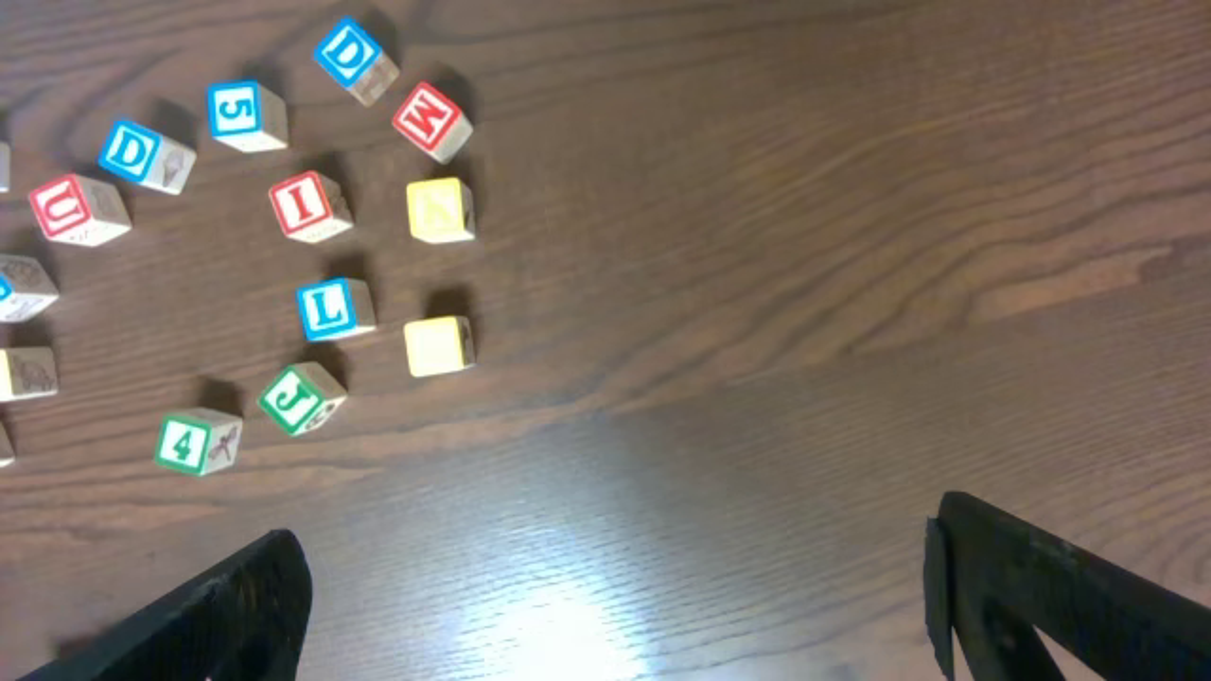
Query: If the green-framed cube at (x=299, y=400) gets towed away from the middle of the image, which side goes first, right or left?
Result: left
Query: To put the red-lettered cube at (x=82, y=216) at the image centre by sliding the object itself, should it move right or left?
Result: right
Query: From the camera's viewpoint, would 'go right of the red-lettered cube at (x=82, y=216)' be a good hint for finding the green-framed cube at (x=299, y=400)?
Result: yes
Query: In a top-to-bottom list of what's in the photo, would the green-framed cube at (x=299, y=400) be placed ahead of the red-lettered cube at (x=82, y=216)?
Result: no
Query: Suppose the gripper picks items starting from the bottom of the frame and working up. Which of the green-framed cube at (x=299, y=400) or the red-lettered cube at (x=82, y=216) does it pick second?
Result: the red-lettered cube
